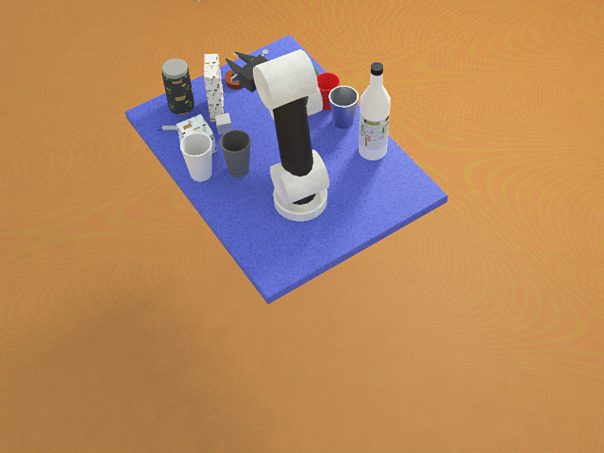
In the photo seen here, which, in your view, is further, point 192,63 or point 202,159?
point 192,63

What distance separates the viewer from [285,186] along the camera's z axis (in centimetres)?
223.8

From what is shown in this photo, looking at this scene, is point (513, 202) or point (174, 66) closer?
point (174, 66)

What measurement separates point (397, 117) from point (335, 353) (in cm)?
105.7

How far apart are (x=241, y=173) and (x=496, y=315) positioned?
3.609 feet

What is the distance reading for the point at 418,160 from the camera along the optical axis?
344.1 cm

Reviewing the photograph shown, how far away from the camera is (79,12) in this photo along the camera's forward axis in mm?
3990

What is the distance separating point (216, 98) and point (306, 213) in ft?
1.393

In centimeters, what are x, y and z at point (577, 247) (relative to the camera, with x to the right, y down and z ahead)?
(94.5, 7.3, 318.9)

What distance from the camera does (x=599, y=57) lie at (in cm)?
374.3

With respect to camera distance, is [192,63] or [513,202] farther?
[192,63]

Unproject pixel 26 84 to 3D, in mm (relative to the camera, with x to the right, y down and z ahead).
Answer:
(-1107, -572, 3737)

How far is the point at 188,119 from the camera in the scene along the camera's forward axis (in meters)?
2.456

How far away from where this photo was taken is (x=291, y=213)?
2.314 meters

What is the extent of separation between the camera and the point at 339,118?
2.483 metres

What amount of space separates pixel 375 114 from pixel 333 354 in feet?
3.128

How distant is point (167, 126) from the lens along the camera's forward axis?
2.525 metres
